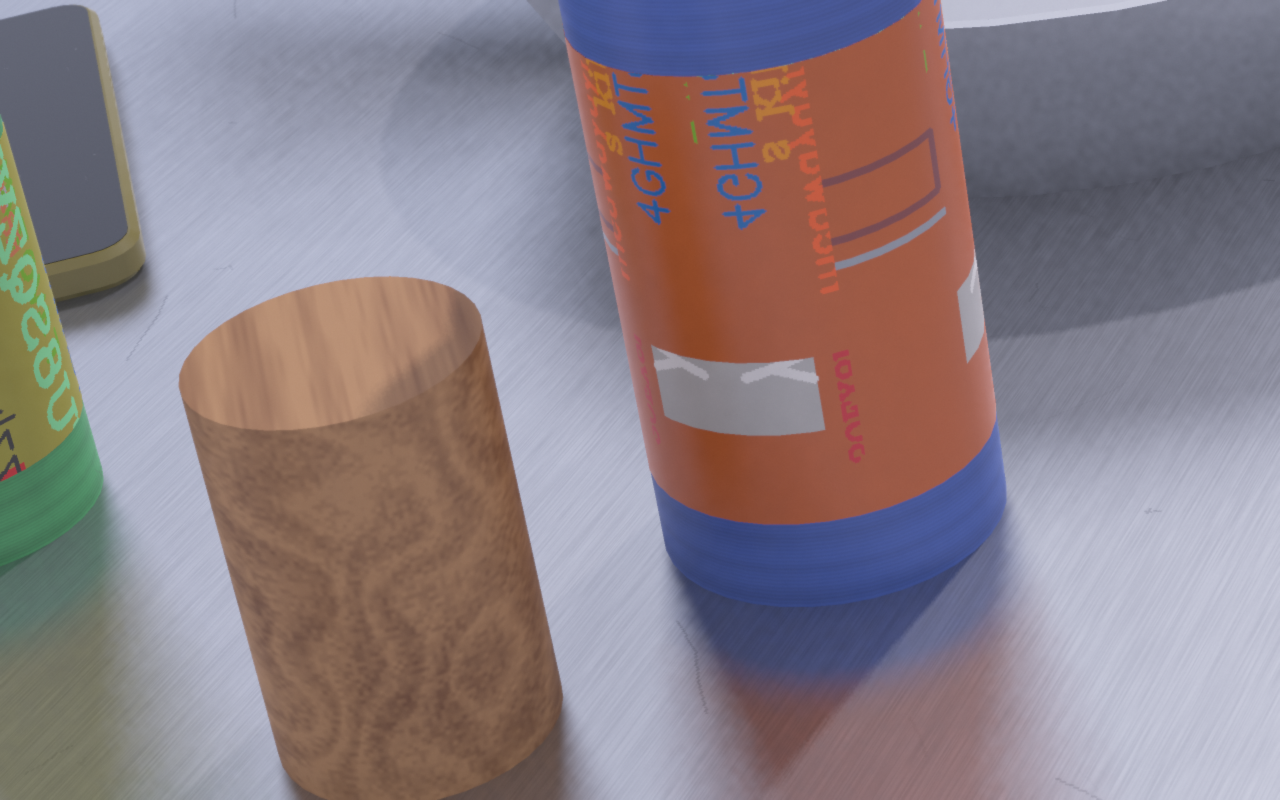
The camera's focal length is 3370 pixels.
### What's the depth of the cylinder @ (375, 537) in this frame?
46.4 centimetres

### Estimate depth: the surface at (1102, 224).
60.6 centimetres

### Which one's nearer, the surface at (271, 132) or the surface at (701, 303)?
The surface at (701, 303)

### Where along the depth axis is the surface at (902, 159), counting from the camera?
48.4 centimetres

